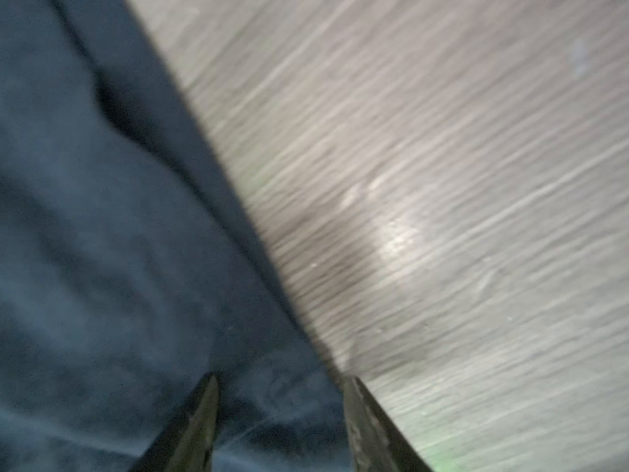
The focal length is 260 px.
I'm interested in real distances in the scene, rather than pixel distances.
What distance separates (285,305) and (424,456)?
8.3cm

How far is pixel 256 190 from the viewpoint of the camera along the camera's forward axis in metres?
0.077

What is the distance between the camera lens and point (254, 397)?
3.76 inches

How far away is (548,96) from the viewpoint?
2.75 inches

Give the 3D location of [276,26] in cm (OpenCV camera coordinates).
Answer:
(-1.0, -4.8, 6.4)

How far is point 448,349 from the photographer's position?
0.093 meters

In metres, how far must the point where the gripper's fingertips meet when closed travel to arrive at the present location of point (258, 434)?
0.023

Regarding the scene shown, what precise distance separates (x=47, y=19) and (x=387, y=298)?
4.51 inches

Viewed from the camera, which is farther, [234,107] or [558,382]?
[558,382]

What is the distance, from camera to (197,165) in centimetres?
7.4

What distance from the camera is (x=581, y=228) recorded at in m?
0.080

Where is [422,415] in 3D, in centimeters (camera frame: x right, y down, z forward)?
(3.9, 6.2, 10.2)

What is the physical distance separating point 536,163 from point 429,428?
91mm

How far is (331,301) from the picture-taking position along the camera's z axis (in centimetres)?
8.8

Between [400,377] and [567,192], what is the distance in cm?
7.1

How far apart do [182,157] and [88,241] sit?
0.124 ft

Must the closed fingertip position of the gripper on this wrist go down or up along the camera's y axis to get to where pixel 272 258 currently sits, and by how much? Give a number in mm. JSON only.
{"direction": "up", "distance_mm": 44}

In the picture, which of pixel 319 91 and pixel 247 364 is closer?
pixel 319 91

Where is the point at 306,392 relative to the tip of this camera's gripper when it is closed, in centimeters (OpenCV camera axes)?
(0.6, 0.2, 0.2)

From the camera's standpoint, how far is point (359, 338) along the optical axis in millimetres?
92

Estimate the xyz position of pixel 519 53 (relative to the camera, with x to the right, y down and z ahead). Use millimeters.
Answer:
(47, -40, 67)

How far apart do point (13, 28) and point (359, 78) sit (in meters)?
0.086

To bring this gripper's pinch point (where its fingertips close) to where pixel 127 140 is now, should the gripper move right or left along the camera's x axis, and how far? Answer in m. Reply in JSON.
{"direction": "left", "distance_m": 0.043}

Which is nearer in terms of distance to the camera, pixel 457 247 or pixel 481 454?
pixel 457 247

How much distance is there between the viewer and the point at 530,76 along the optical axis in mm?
69
